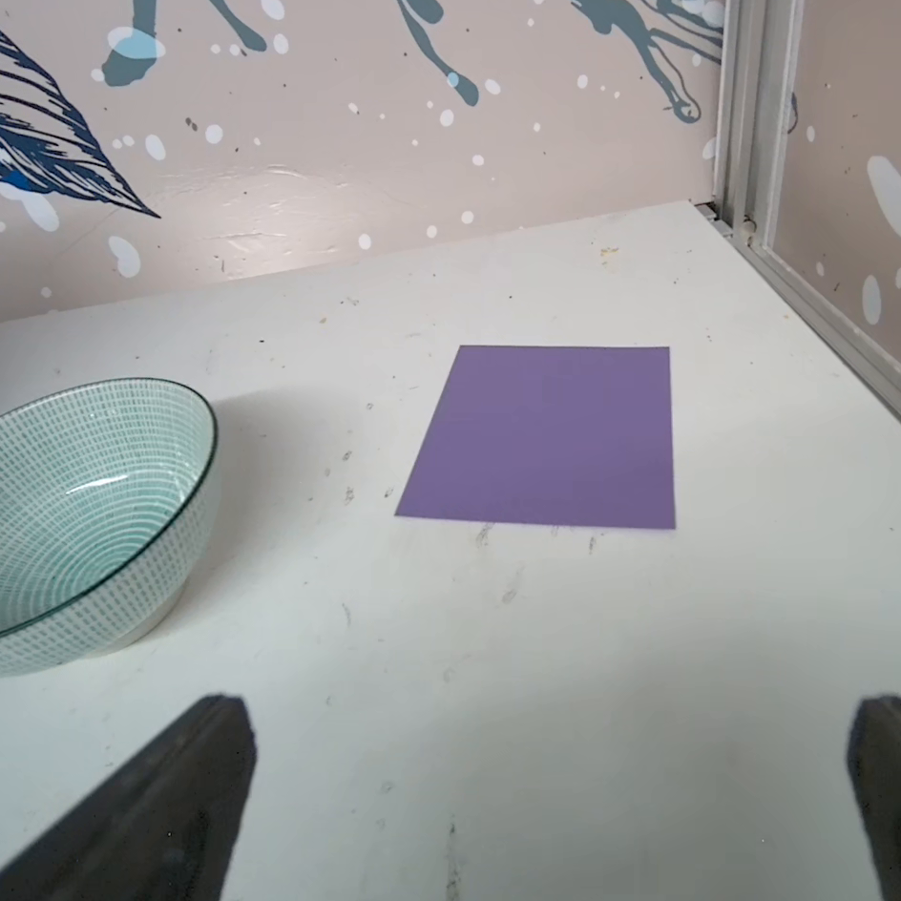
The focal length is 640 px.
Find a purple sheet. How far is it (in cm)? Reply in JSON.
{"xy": [545, 445], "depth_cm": 30.4}
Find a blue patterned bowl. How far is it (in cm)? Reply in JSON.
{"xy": [30, 548], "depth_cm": 24.5}
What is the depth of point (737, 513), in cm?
26.6
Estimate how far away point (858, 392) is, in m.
0.317
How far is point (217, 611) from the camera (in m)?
0.246
